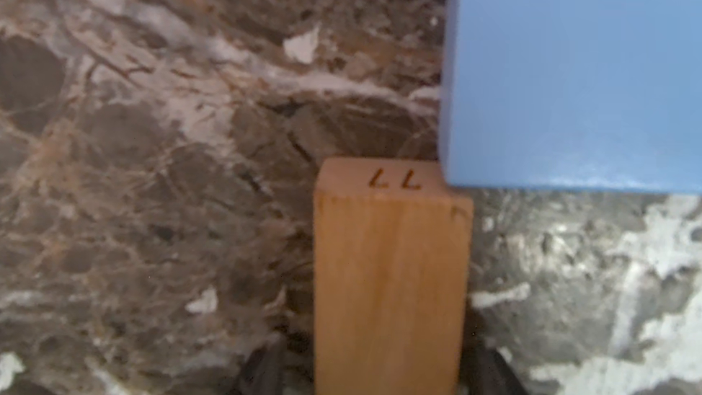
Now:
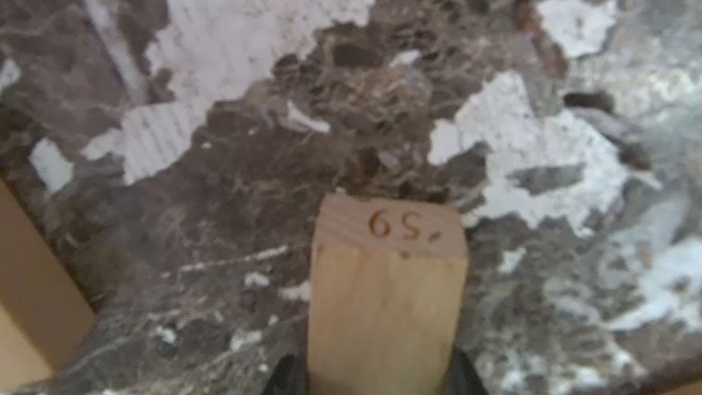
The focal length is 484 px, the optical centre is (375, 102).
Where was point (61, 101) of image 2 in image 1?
[546, 329]
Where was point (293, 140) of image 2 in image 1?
out of view
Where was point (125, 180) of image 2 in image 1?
out of view
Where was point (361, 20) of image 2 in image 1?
out of view
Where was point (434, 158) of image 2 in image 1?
out of view
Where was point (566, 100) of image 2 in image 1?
out of view
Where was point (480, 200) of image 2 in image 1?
out of view
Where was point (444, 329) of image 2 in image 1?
out of view
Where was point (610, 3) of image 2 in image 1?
out of view
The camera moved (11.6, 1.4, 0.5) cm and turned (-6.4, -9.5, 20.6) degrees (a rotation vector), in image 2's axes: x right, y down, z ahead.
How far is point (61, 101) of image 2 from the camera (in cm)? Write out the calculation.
In image 1: (546, 329)
Lens distortion: small, but non-square pixels can throw off triangulation
Estimated depth ≈ 8.6 cm
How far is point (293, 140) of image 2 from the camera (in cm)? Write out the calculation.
In image 1: out of view, so can't triangulate
Estimated depth ≈ 8.5 cm
